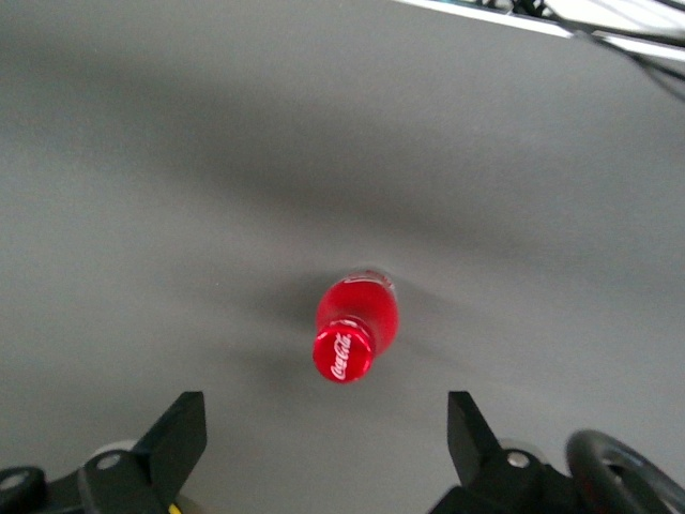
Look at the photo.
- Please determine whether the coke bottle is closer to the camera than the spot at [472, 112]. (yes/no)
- Yes.
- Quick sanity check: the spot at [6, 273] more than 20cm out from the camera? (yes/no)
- Yes.
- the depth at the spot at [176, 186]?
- Roughly 36.9cm.
